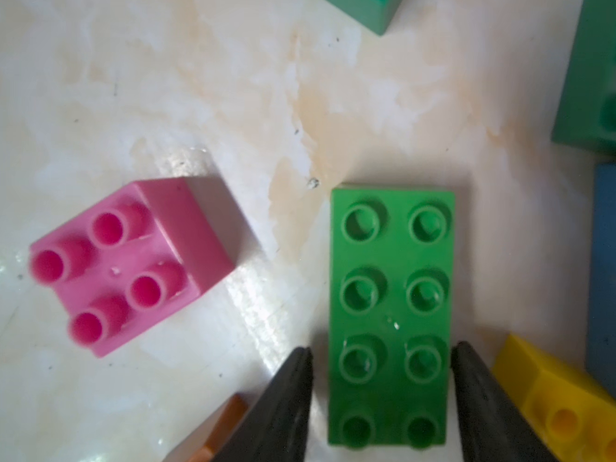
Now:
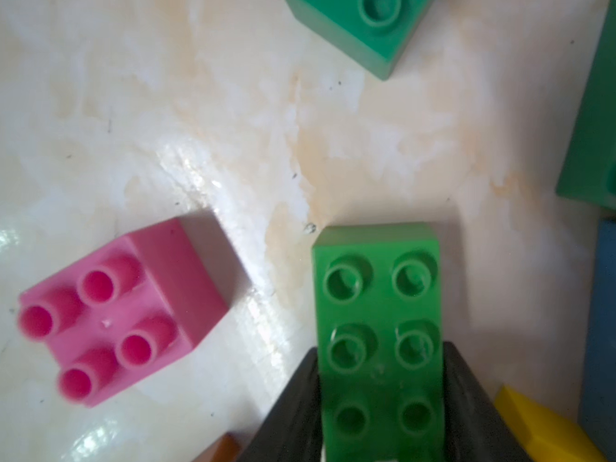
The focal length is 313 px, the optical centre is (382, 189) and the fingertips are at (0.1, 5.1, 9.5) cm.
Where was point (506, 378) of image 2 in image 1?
[511, 327]
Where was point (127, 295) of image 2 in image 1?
[136, 242]
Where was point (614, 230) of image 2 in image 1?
[610, 170]
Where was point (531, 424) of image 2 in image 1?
[537, 360]
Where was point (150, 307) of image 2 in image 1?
[159, 253]
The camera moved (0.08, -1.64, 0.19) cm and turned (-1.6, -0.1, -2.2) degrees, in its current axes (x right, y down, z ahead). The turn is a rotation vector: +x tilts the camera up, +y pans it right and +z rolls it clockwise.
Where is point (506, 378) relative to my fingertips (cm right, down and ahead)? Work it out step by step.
Match in image 1: (511, 327)
Lens distortion: small
Without the rotation = (511, 327) rotated by (1.6, 0.1, 2.2) degrees = (505, 322)
Parallax in y = 322 - 378 = -56 px
Pixels from centre = 322 - 189 = 133 px
Depth = (focal length * move down - pixels from centre * move ahead) / parallax = (313 * (-1.64) - 133 * 0.19) / (-56) = (-513.32 - 25.27) / (-56) = -538.59 / (-56) = 9.6 cm
Right of the camera ≈ 3.8 cm
Down from the camera ≈ 5.4 cm
Offset = (right, down, depth) - fingertips = (3.8, 5.4, 9.6) - (0.1, 5.1, 9.5) = (3.7, 0.3, 0.1) cm
Would the fingertips close on that exact spot? maybe
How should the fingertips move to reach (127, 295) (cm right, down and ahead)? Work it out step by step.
Match in image 1: (136, 242)
Lens distortion: small
Without the rotation = (136, 242) rotated by (1.6, 0.1, 2.2) degrees = (136, 224)
Parallax in y = 224 - 295 = -71 px
Pixels from centre = 224 - 189 = 35 px
Depth = (focal length * move down - pixels from centre * move ahead) / parallax = (313 * (-1.64) - 35 * 0.19) / (-71) = (-513.32 - 6.65) / (-71) = -519.97 / (-71) = 7.3 cm
Right of the camera ≈ -6.0 cm
Down from the camera ≈ 2.3 cm
Offset = (right, down, depth) - fingertips = (-6.0, 2.3, 7.3) - (0.1, 5.1, 9.5) = (-6.1, -2.8, -2.2) cm
Would the fingertips close on that exact spot? no
